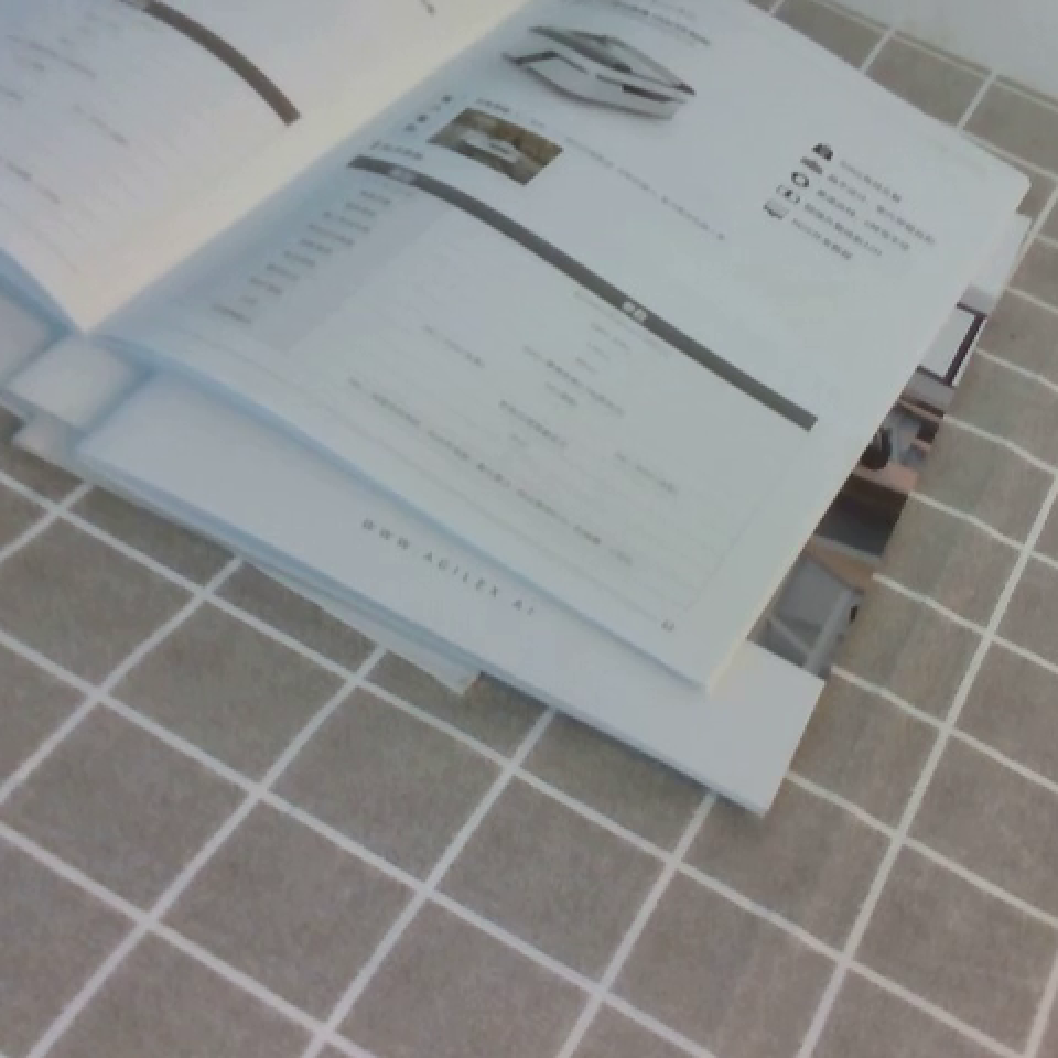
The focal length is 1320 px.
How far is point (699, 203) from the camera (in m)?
0.47
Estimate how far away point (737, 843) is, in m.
0.35
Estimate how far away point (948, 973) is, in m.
0.34
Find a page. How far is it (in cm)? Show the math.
Position in the image: (609, 307)
Edge pixels: (375, 136), (865, 442)
Span in the image = √((865 − 375)² + (442 − 136)²) = 578 px
Actual span ≈ 20.1 cm
Depth = focal length × actual span ÷ span in the image = 1320 × 20.1 ÷ 578 = 45.9 cm
